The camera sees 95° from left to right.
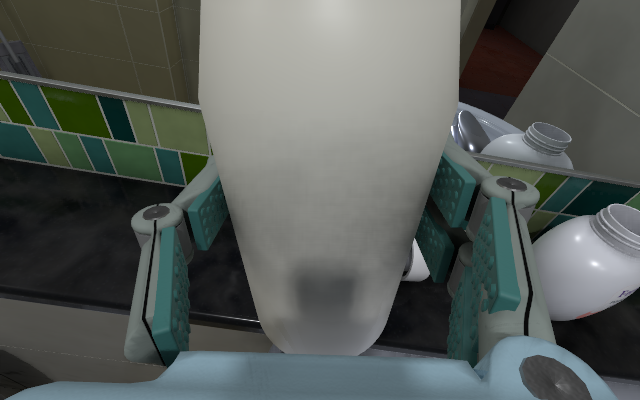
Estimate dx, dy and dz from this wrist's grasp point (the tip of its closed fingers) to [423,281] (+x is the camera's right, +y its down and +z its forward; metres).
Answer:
(0.095, 0.083, 0.149)

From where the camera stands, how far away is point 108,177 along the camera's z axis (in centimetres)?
31.4

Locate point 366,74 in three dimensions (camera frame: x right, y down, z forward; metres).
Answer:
(0.010, -0.026, 0.061)

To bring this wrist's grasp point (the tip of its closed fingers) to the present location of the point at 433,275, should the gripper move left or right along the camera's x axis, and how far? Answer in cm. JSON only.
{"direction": "right", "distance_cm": 4.1}

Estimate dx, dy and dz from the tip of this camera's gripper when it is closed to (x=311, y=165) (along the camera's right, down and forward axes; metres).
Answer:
(-0.004, -0.002, -0.060)

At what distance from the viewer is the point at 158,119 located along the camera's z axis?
0.26 meters

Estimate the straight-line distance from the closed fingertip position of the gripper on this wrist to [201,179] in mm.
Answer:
51

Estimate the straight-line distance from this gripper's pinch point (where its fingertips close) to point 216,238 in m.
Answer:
0.18

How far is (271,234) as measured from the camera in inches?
3.64

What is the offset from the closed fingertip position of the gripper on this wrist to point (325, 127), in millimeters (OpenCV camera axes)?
(-1, -10, -65)

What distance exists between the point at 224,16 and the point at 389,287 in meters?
0.11

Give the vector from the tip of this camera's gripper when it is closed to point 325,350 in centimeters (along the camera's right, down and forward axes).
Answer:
(0.0, 7.8, 1.1)

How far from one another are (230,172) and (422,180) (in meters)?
0.06

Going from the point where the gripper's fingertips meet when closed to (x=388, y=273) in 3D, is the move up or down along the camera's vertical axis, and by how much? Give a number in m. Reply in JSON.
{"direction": "down", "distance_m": 0.034}

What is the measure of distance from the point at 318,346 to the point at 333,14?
13.3 cm

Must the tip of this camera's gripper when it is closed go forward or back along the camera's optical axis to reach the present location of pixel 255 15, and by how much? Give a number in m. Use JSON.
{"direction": "back", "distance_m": 0.071}

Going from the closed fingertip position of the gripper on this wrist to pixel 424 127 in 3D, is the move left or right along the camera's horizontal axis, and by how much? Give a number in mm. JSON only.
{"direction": "right", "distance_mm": 23}

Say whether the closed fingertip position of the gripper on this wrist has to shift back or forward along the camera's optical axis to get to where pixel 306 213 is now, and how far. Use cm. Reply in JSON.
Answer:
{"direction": "back", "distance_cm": 4.9}

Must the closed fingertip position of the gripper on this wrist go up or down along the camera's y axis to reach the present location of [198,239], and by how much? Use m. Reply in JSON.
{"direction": "down", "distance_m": 0.020}

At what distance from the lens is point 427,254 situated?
119mm
